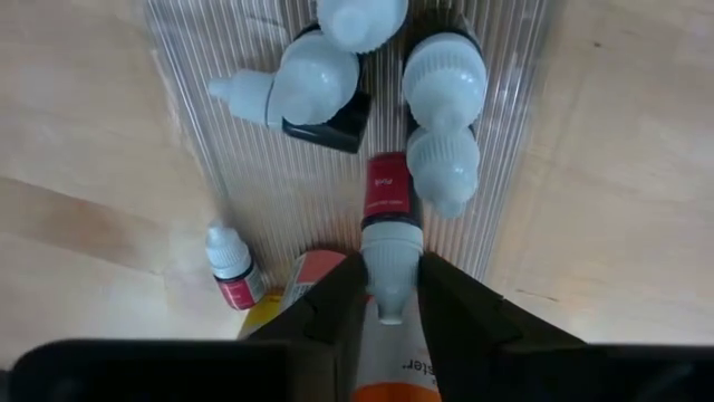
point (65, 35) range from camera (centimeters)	12.6
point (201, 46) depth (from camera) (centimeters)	12.0
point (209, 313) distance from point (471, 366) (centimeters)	20.1
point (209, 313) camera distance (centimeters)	22.6
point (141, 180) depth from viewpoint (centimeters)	16.4
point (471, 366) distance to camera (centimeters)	6.6
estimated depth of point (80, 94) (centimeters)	14.0
